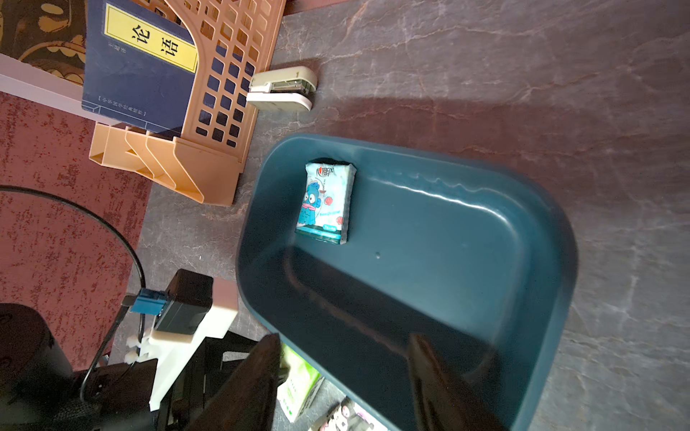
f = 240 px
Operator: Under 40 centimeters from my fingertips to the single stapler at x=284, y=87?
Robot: Yes.
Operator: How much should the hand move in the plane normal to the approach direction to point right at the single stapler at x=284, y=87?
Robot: 7.3 centimeters to the left; 8.2 centimeters up.
